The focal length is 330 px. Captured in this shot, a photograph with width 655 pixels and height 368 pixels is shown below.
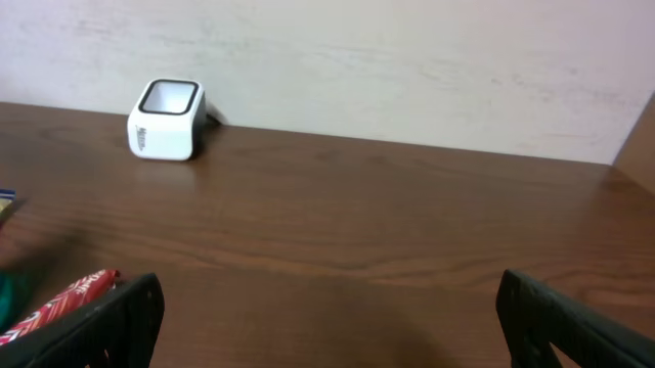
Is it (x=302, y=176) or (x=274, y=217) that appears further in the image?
(x=302, y=176)

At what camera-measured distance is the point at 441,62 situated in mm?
539

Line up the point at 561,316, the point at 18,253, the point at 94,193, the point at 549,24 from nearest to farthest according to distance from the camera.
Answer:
the point at 561,316, the point at 18,253, the point at 94,193, the point at 549,24

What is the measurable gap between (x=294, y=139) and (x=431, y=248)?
310 millimetres

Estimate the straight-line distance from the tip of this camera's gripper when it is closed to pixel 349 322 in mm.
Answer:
200

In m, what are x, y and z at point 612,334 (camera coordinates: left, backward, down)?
(-0.053, -0.061, 0.028)

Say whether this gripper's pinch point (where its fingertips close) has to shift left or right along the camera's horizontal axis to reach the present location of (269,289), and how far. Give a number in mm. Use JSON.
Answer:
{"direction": "left", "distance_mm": 49}

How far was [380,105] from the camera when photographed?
0.58m

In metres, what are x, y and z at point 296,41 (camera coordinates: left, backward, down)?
(0.045, -0.530, -0.226)

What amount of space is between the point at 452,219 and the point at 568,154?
362mm

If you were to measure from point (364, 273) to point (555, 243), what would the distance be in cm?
24.8

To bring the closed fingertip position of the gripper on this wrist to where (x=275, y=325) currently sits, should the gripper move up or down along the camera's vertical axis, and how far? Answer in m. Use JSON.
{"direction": "down", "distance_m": 0.081}

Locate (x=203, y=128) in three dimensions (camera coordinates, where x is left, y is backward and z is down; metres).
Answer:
(0.200, -0.547, -0.090)

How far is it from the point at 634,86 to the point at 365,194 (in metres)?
0.50

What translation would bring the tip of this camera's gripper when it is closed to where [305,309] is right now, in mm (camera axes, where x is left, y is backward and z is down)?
(16, -189, 74)

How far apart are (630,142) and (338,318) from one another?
64.3 centimetres

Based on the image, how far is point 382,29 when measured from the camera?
51.7 centimetres

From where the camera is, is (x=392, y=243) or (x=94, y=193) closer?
(x=392, y=243)

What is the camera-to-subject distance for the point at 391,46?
1.734 ft

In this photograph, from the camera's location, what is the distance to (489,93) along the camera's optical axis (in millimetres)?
561

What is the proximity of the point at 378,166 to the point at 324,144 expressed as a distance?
10.4 centimetres

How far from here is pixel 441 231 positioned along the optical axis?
1.293 feet

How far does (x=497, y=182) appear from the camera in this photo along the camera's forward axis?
51.6 centimetres

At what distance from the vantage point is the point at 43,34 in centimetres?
53.6

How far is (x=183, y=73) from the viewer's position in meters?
0.56

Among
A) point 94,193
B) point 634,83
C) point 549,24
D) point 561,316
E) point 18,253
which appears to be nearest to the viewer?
point 561,316

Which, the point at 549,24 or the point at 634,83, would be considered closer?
the point at 549,24
